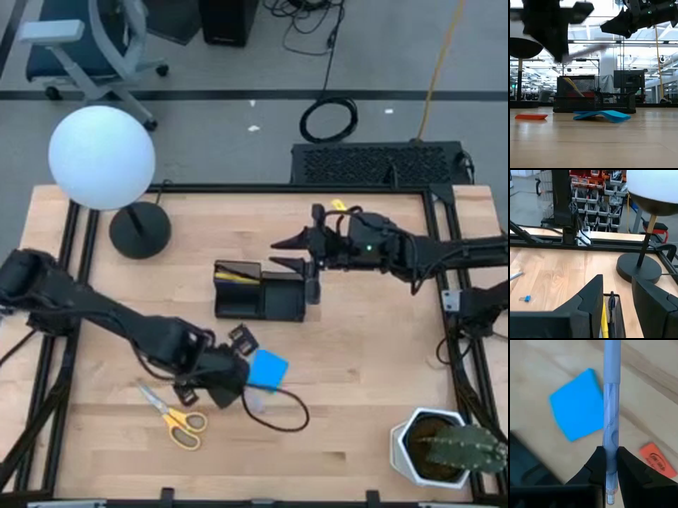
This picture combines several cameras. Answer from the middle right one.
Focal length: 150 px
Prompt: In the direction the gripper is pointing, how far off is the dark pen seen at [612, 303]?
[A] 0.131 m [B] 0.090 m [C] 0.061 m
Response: A

